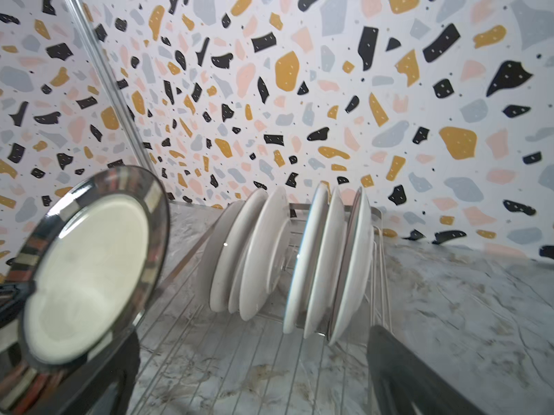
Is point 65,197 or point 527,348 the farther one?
point 527,348

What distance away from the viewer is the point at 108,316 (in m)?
0.189

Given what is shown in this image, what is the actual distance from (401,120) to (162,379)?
1.846ft

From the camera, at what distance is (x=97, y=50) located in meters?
0.630

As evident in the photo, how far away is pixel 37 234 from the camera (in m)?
0.253

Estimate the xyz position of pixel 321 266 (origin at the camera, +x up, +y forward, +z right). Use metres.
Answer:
(-0.056, 0.246, 0.044)

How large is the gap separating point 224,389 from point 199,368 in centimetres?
5.3

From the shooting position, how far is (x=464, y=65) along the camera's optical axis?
0.369 m

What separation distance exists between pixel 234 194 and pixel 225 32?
0.388 meters

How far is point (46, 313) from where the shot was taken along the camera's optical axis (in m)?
0.221

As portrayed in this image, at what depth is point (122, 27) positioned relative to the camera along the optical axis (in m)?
0.575

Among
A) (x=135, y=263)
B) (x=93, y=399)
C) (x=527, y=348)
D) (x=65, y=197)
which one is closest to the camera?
(x=93, y=399)

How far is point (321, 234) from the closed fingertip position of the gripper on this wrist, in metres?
0.181

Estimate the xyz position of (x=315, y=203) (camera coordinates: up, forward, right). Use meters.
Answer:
(0.004, 0.277, 0.043)

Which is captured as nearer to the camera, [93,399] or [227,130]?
[93,399]

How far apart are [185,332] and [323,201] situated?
32.7cm

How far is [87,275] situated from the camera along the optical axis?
22.9cm

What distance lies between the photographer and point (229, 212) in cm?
35.2

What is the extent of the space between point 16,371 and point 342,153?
21.64 inches

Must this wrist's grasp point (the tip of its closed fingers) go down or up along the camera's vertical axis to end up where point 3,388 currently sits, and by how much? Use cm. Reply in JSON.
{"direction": "down", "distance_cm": 9.4}

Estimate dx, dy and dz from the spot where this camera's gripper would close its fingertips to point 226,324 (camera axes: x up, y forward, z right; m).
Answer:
(-0.143, 0.309, -0.080)

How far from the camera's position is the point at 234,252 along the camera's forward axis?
29.6 cm

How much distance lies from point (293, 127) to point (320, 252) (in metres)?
0.351

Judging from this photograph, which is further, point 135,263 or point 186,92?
point 186,92

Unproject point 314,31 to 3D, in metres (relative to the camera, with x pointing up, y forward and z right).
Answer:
(0.294, 0.420, 0.064)

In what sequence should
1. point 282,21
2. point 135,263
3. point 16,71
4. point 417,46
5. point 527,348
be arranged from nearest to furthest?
point 135,263 → point 527,348 → point 417,46 → point 282,21 → point 16,71

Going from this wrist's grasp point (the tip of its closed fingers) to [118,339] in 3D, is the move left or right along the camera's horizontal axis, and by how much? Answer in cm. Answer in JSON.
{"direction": "left", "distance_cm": 4.6}
